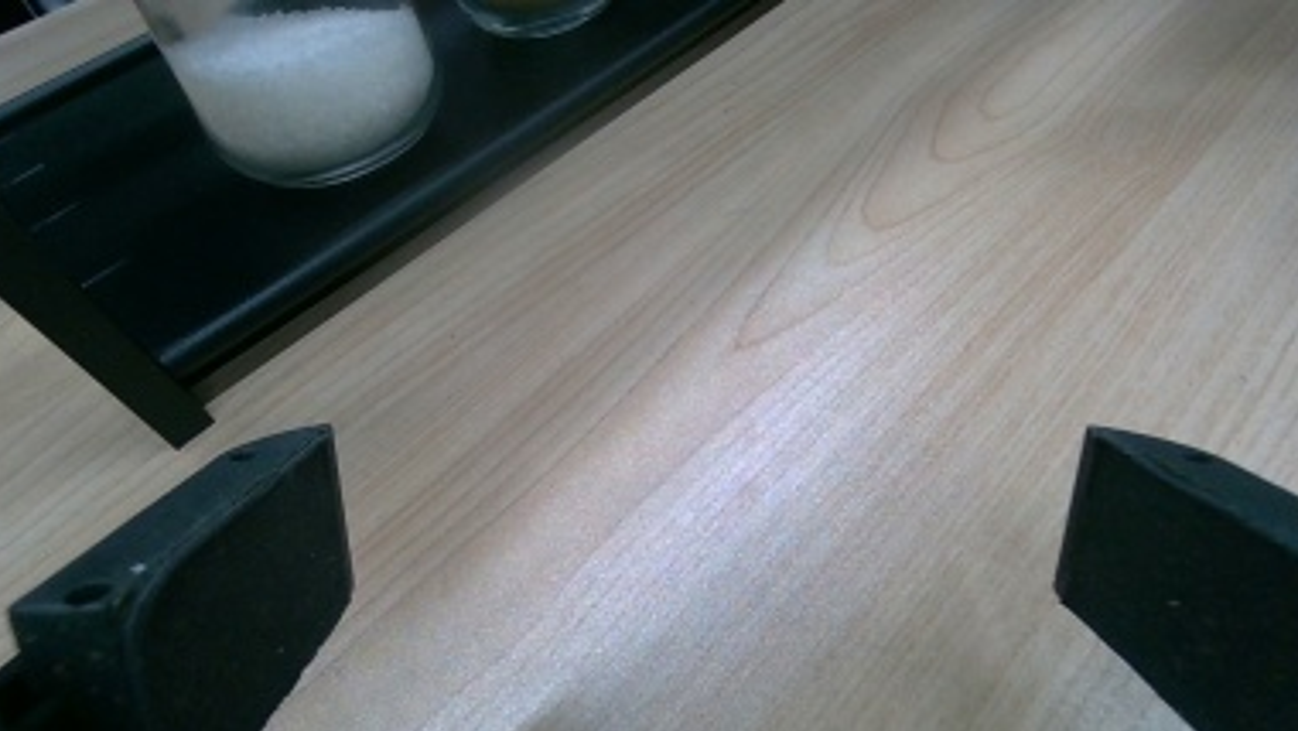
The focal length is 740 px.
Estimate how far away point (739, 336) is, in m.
0.16
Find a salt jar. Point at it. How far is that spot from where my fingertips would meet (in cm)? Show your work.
Where the fingertips would meet: at (688, 460), depth: about 11.4 cm
Salt jar: at (305, 76), depth: about 17.8 cm
Ahead = object depth - fingertip depth = 17.8 - 11.4 = 6.4 cm
Right of the fingertips: about -8.7 cm
Down from the fingertips: about -8.8 cm
Straight-line distance = sqrt(ahead^2 + right^2 + down^2) = sqrt(6.4^2 + (-8.7)^2 + (-8.8)^2) = 13.9 cm
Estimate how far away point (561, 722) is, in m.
0.11
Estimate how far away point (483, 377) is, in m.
0.16
